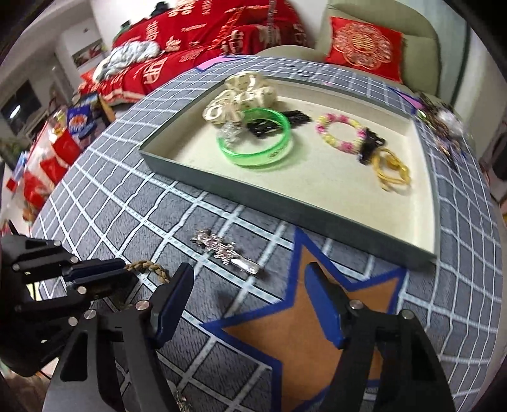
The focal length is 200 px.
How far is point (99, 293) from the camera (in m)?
0.108
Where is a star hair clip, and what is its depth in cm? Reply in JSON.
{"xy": [212, 242], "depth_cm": 15.0}
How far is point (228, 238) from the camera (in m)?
0.153
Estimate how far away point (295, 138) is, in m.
0.200
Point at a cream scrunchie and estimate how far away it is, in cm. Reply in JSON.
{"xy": [249, 90], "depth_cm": 21.9}
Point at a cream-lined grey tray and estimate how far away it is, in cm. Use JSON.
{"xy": [319, 189], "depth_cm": 16.4}
